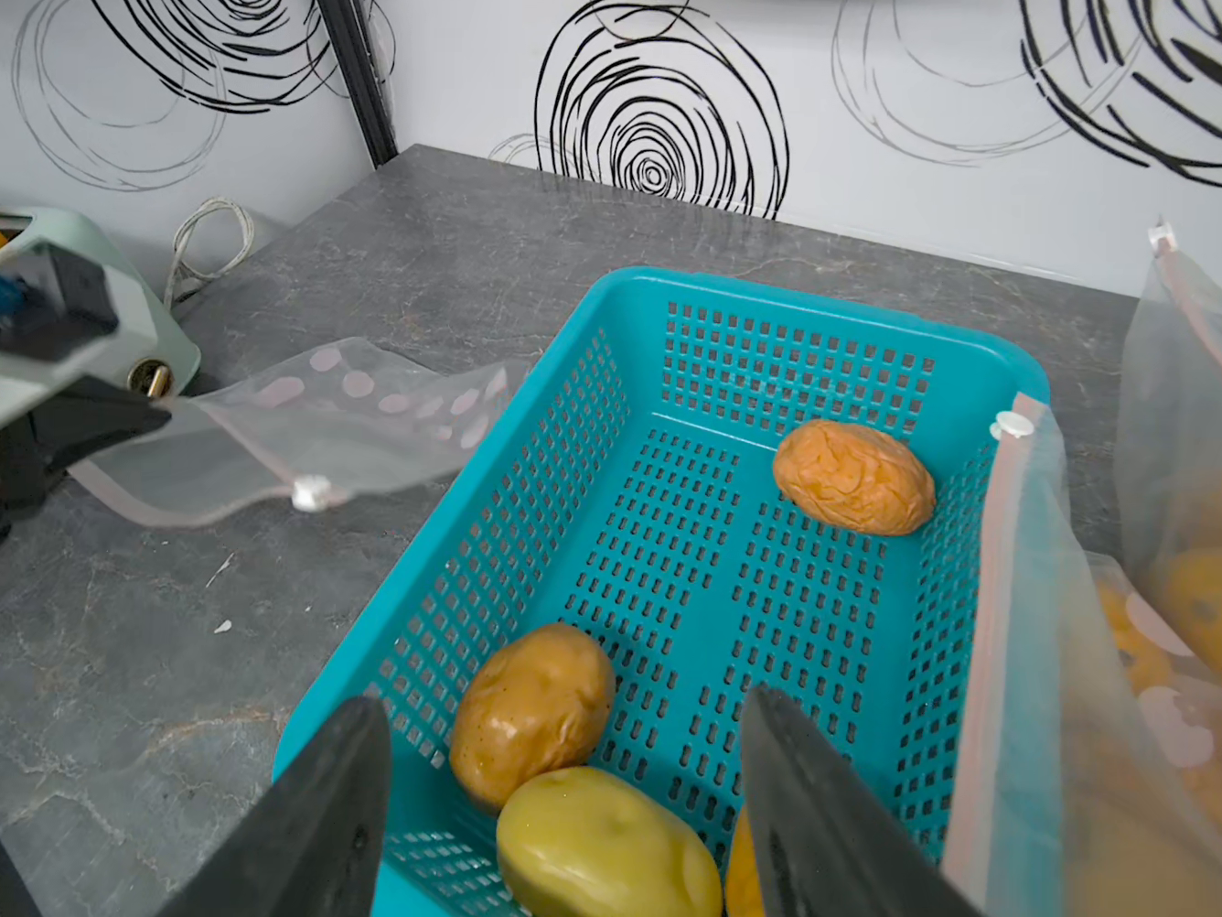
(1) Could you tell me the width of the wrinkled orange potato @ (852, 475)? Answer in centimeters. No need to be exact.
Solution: 6 centimetres.
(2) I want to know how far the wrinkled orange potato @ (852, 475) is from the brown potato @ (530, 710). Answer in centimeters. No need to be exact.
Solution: 22 centimetres.
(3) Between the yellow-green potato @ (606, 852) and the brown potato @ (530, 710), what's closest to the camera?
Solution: The yellow-green potato.
